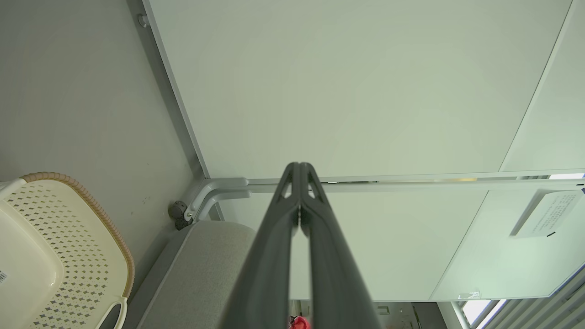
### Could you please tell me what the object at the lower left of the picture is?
A perforated plastic basket.

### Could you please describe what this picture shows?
A gripper's fingers reach up in front of large pale panels in a metal frame, with a perforated plastic basket at the left and a grey surface beside it.

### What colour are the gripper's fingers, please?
Dark grey.

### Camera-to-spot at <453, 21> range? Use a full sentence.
The camera sees the spot at <453, 21> at a depth of 22.8 in.

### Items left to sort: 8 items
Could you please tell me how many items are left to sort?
There are 8 items left to sort.

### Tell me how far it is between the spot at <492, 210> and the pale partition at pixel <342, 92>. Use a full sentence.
The pale partition at pixel <342, 92> lies at a distance from the spot at <492, 210> of about 34.4 in.

